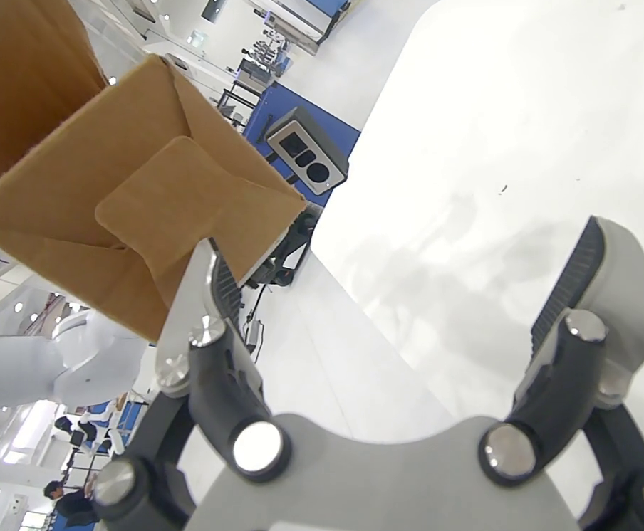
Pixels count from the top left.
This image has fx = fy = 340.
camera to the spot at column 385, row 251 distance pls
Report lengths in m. 0.474 metres.
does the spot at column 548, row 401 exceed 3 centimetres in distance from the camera Yes.
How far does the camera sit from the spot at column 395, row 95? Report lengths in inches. 25.2 inches.
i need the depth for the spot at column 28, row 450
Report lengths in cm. 490.5 centimetres.
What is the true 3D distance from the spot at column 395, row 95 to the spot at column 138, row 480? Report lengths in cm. 70.6 centimetres.
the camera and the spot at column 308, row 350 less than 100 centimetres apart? No.
